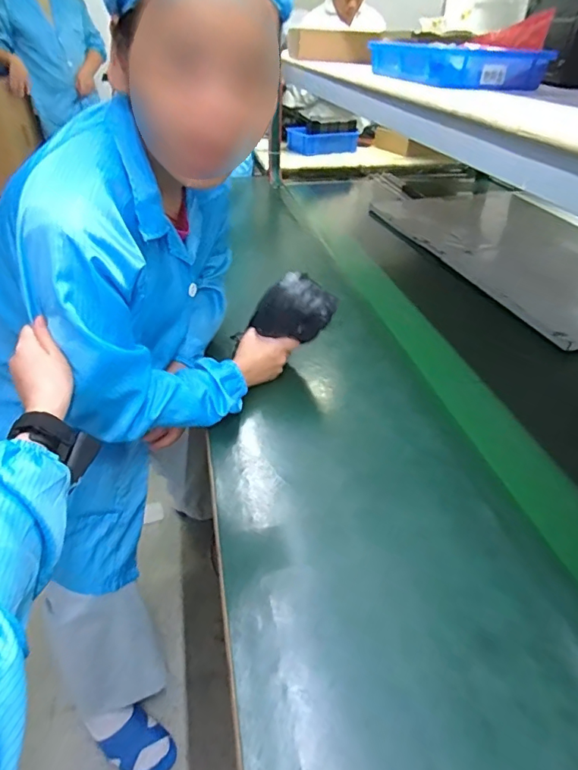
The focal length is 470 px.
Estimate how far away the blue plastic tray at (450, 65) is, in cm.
100.5
